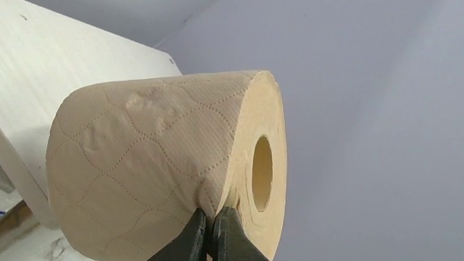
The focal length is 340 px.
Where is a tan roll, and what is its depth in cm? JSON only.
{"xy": [144, 151], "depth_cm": 14.0}
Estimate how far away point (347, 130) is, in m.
0.761
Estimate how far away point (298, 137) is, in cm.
78.0
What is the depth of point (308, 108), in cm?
76.0
